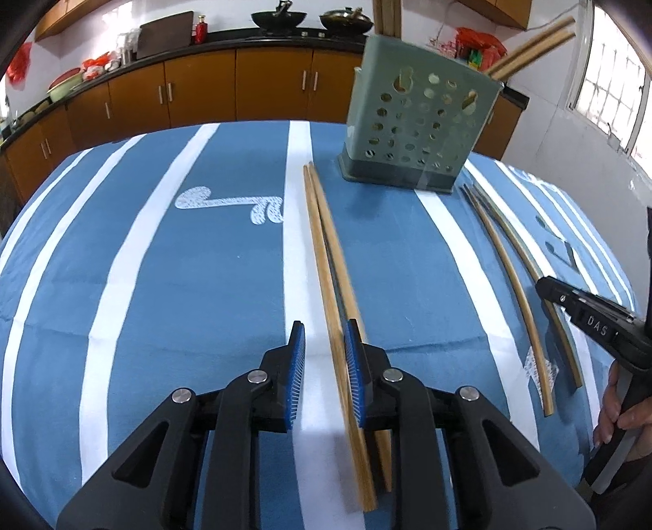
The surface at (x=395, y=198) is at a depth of 22.7 centimeters.
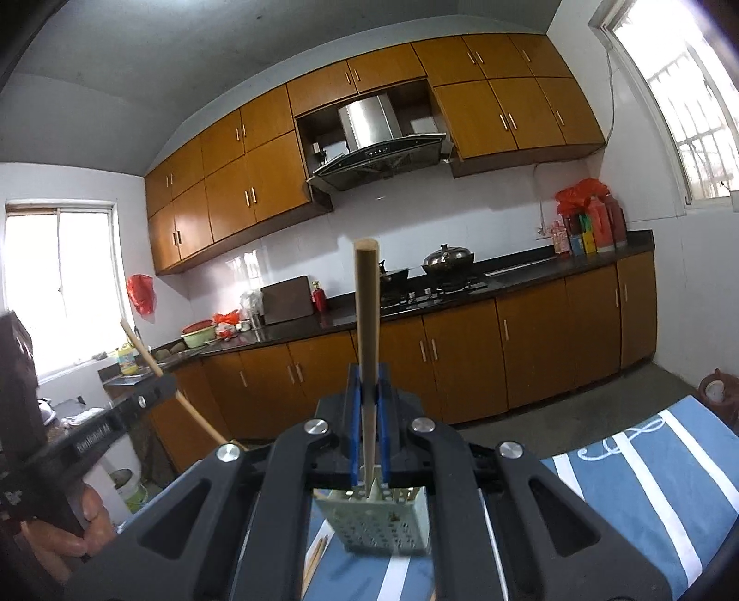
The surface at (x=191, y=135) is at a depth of 171.2 centimeters.
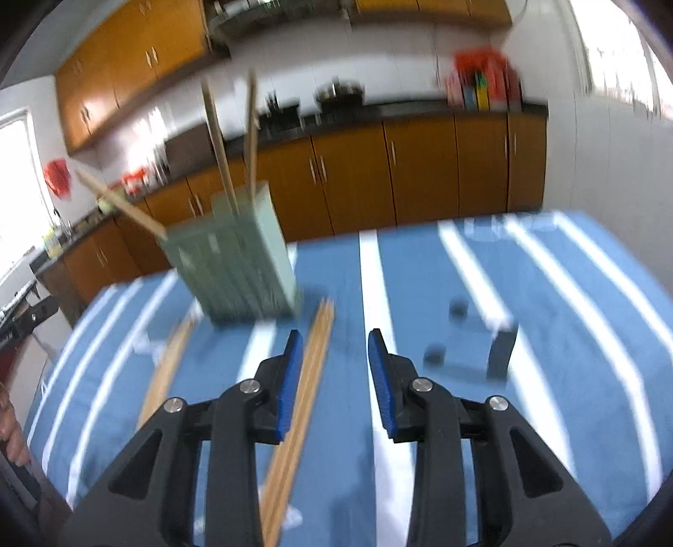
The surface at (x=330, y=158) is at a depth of 125.4 centimeters.
